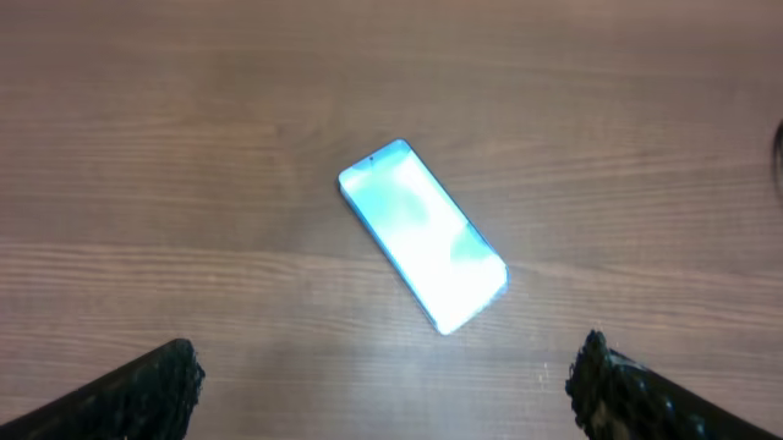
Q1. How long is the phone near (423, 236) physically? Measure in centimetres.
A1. 16.1

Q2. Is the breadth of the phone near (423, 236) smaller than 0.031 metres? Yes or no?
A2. No

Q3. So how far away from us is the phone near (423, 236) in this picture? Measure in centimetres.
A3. 33.2

